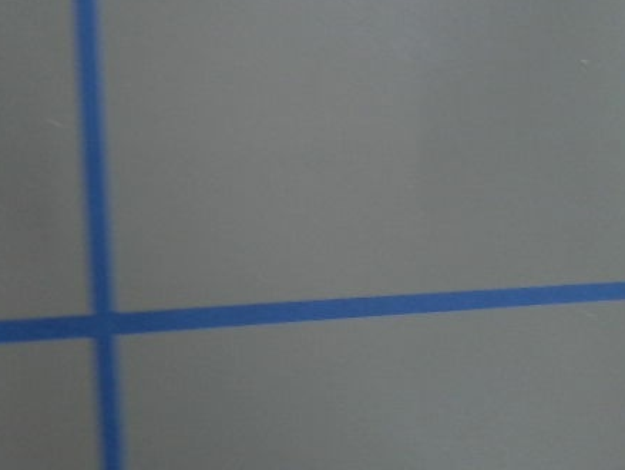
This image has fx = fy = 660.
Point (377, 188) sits 33.7 cm from the camera.
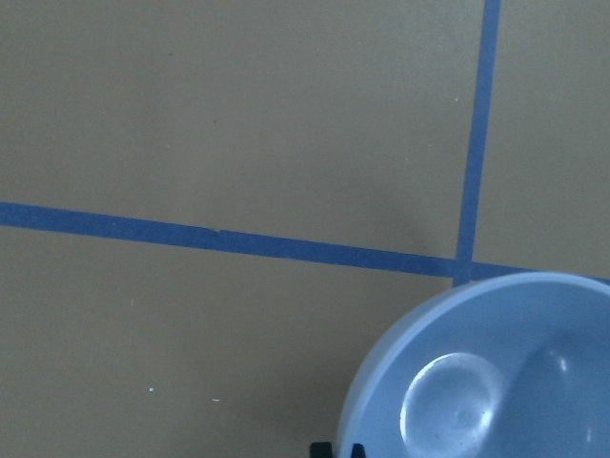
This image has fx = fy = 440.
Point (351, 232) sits 22.2 cm from the camera.
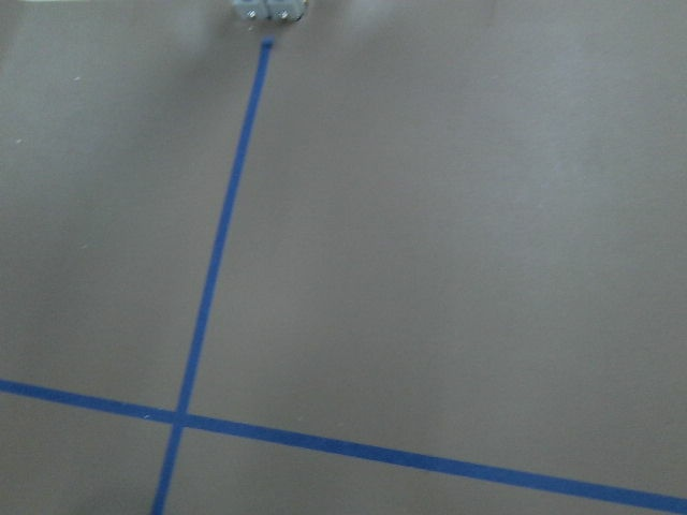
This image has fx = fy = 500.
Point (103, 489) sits 38.7 cm from the camera.
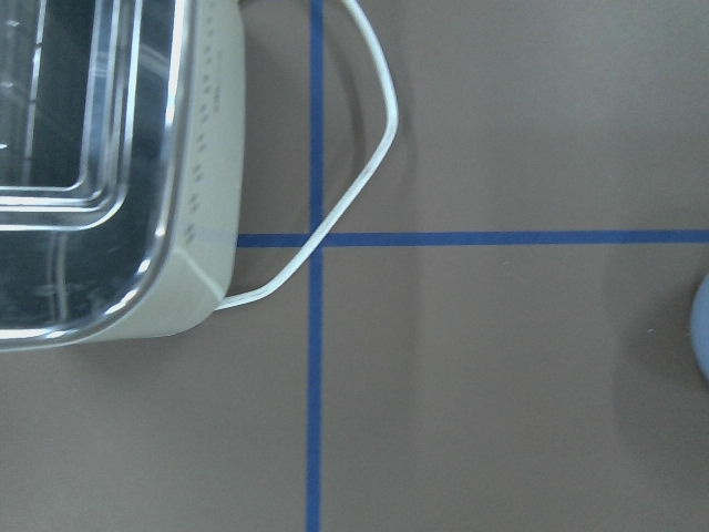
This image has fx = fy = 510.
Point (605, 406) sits 37.7 cm from the camera.
